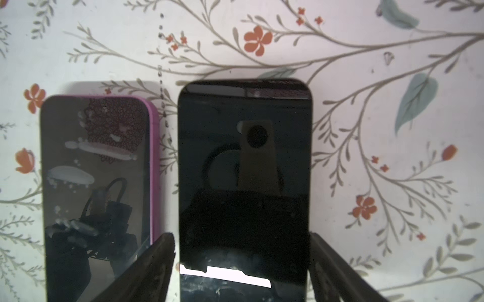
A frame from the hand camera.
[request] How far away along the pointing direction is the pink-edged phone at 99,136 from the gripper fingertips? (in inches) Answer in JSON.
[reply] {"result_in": 1.1}
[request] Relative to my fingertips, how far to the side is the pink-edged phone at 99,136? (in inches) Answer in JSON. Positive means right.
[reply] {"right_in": -3.1}
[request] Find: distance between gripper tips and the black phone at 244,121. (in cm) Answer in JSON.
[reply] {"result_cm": 6.3}
